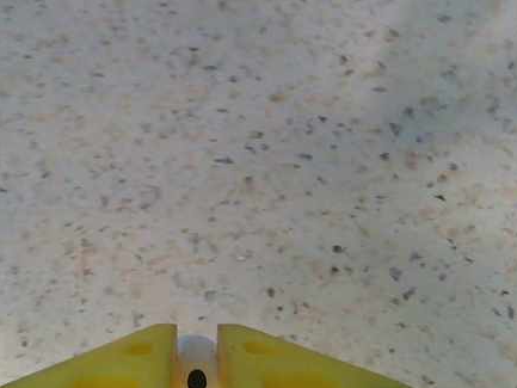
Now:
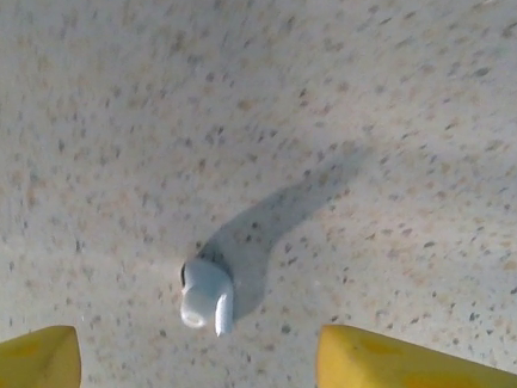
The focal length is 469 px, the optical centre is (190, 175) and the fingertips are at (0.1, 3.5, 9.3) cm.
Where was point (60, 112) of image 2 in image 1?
[98, 165]
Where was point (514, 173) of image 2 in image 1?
out of view
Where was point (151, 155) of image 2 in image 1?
[192, 187]
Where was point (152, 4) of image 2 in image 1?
[162, 31]
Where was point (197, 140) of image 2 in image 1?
[237, 154]
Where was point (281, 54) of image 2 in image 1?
[303, 27]
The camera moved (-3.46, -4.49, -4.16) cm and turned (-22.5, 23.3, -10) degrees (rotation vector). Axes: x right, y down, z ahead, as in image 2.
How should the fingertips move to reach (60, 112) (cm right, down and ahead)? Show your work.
Same point in image 1: (98, 165)
Lens distortion: small
Corrected for the turn = (98, 165) rotated by (22.5, -23.3, 10) degrees = (-134, -99)
Shift in y = -99 − 112 = -211 px
Pixels from centre = -99 − 175 = -274 px
Depth = (focal length × move down − pixels from centre × move ahead) / shift = (469 × (-4.49) − (-274) × (-4.16)) / (-211) = (-2105.81 − 1139.84) / (-211) = -3245.65 / (-211) = 15.4 cm
Right of the camera = (x − centre x) × depth / focal length = (60 − 190) × 15.4 / 469 = -4.3 cm
Down from the camera = (y − centre y) × depth / focal length = (112 − 175) × 15.4 / 469 = -2.1 cm
Offset = (right, down, depth) − fingertips = (-4.3, -2.1, 15.4) − (0.1, 3.5, 9.3) = (-4.4, -5.6, 6.1) cm
Between the fingers? no
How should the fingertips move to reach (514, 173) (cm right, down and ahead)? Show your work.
Same point in image 1: out of view, so can't triangulate
Estimated depth ≈ 15.1 cm
Right of the camera ≈ 10.6 cm
Down from the camera ≈ -0.1 cm
Offset = (right, down, depth) − fingertips = (10.6, -0.1, 15.1) − (0.1, 3.5, 9.3) = (10.5, -3.6, 5.8) cm
Between the fingers? no
